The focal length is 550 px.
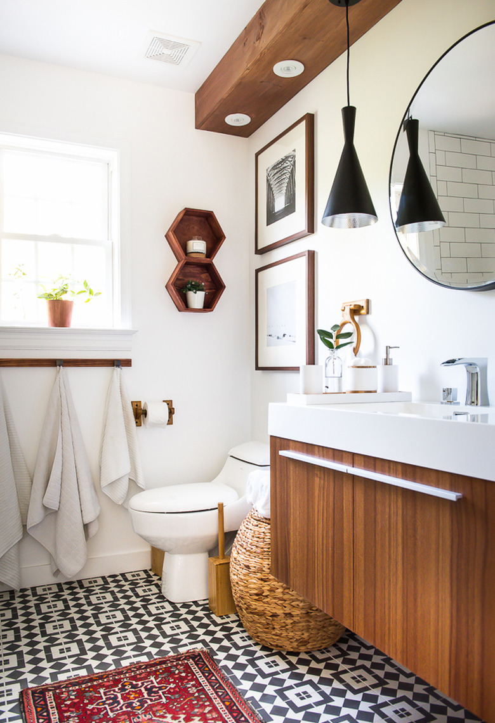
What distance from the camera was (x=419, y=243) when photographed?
1767 millimetres

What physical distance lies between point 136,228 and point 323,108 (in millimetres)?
1101

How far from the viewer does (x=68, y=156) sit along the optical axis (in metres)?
2.82

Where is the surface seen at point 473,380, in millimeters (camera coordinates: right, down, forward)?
(645, 55, 1564)

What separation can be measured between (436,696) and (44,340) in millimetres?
2145

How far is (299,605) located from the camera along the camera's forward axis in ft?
6.23

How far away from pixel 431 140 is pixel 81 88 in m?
1.86

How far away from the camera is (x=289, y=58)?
7.39 feet

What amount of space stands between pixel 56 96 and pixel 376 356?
202 centimetres

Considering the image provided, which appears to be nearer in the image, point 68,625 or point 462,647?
point 462,647

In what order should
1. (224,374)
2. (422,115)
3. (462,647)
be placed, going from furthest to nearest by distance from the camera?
(224,374)
(422,115)
(462,647)

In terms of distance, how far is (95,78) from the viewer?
9.07 ft

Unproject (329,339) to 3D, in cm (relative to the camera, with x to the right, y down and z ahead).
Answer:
(34, -9, 231)

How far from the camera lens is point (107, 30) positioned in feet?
7.87

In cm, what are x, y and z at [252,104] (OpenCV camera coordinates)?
(3, -126, 269)

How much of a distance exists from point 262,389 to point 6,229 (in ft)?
5.02

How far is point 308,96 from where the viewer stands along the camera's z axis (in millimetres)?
2502

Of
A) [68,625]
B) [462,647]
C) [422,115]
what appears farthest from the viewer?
[68,625]

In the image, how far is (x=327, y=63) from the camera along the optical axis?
2324 mm

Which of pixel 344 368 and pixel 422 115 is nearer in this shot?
pixel 422 115

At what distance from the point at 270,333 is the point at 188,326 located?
0.46 metres

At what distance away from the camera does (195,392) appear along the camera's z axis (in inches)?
117

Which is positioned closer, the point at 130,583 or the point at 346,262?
the point at 346,262
